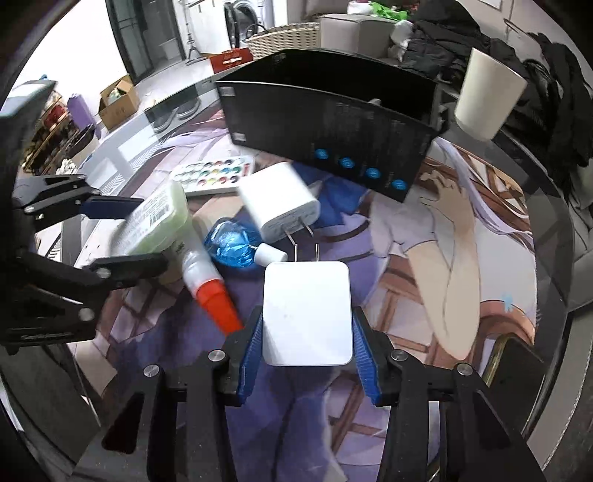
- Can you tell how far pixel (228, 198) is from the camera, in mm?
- about 174 mm
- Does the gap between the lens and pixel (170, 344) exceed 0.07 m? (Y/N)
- Y
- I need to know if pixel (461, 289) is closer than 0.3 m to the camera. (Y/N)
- Y
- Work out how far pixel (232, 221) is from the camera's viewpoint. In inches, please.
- about 6.3 in
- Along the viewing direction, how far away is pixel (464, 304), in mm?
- about 135 mm
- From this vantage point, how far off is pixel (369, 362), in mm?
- about 78 mm
